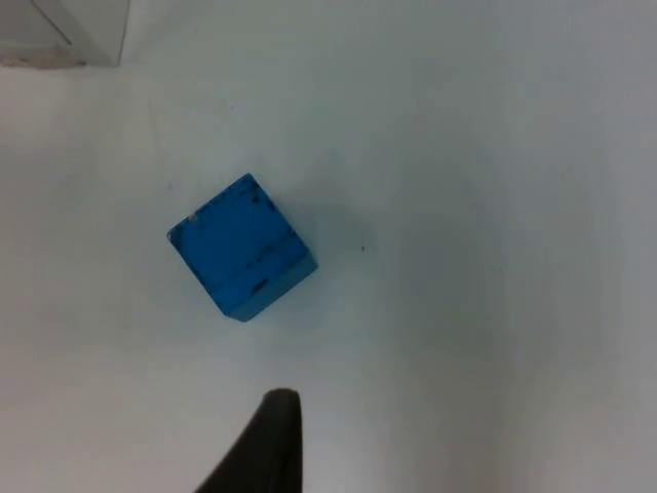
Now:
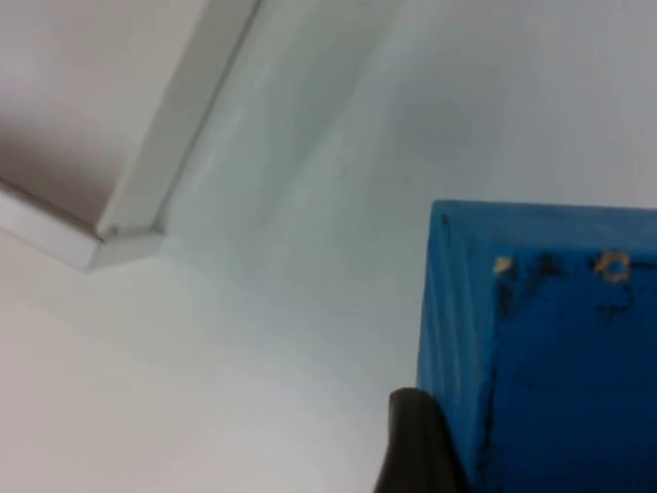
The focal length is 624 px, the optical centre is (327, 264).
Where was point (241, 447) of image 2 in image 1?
[160, 434]
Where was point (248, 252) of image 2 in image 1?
[114, 277]
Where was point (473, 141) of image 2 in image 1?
[260, 125]
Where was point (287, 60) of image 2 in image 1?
[95, 121]
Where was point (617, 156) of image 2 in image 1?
[375, 92]
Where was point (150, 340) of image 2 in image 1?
[59, 376]
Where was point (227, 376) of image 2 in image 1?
[130, 381]
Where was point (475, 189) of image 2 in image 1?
[275, 160]
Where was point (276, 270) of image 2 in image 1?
[141, 282]
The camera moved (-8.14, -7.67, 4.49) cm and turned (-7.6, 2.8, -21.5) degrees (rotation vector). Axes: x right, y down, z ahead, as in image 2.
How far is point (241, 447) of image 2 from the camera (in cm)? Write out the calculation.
In image 1: (160, 434)
Lens distortion: small
Corrected for the turn = (160, 434) rotated by (7.6, -2.8, 21.5) degrees = (96, 274)
Disparity in y = 274 - 447 = -173 px
Pixels from centre = 274 - 264 = 10 px
Depth = (focal length * move down - pixels from centre * move ahead) / disparity = (624 * (-7.67) - 10 * 4.49) / (-173) = (-4786.08 - 44.9) / (-173) = -4830.98 / (-173) = 27.9 cm
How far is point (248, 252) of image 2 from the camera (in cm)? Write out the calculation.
In image 1: (114, 277)
Lens distortion: small
Corrected for the turn = (114, 277) rotated by (7.6, -2.8, 21.5) degrees = (103, 108)
Disparity in x = 103 - 248 = -145 px
Pixels from centre = 103 - 327 = -224 px
Depth = (focal length * move right - pixels from centre * move ahead) / disparity = (624 * (-8.14) - (-224) * 4.49) / (-145) = (-5079.36 - (-1005.76)) / (-145) = -4073.6 / (-145) = 28.1 cm
